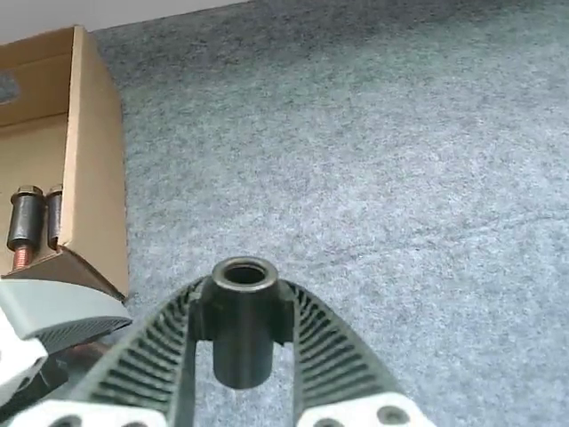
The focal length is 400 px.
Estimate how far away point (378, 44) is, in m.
0.344
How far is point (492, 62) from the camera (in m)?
0.315
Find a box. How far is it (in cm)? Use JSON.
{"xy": [84, 160], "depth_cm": 22.1}
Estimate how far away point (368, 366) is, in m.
0.088
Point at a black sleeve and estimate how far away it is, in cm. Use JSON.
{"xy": [242, 328], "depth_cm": 11.0}
